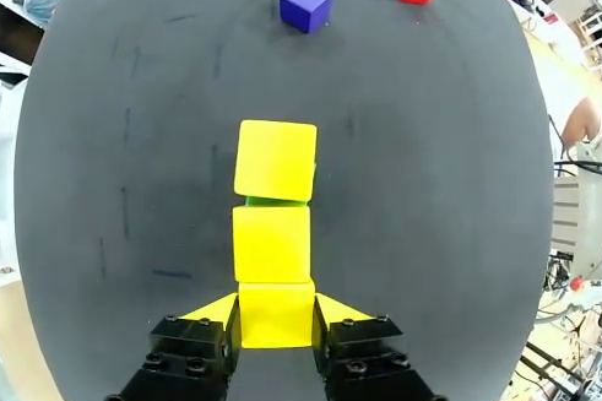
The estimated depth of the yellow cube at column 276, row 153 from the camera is 4 in.
